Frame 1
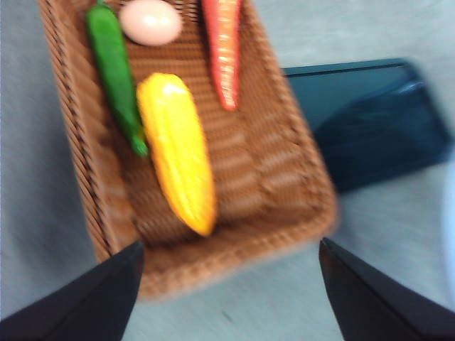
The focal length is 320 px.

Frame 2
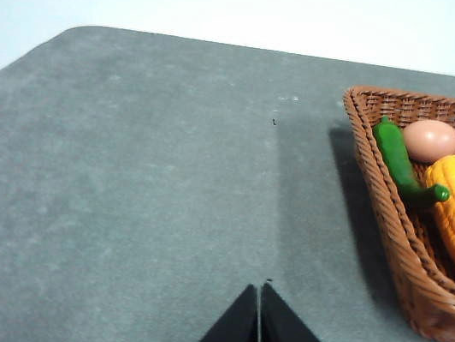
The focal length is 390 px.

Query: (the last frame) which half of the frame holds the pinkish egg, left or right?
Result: right
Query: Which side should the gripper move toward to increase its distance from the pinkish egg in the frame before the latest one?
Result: right
